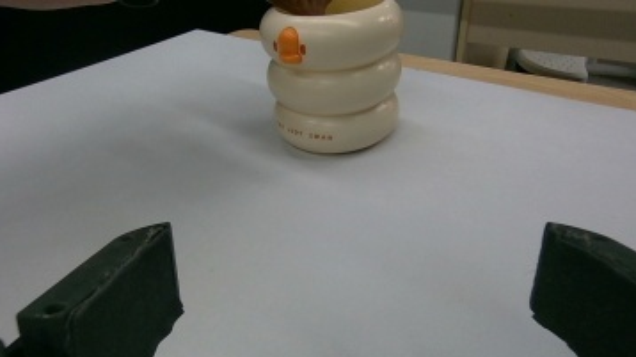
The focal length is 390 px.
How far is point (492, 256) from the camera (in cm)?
21.0
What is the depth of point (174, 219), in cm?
25.8
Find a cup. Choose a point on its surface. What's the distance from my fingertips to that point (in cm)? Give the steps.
Where the fingertips would meet: at (349, 235), depth ≈ 11.2 cm
Cup: at (334, 80), depth ≈ 26.0 cm
Forward = object depth - fingertip depth = 26.0 - 11.2 = 14.8 cm
Right of the fingertips ≈ 0.2 cm
Down from the fingertips ≈ -9.5 cm
Total distance = √(forward² + right² + down²) = √(14.8² + 0.2² + (-9.5)²) = 17.6 cm
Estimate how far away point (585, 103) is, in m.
0.334
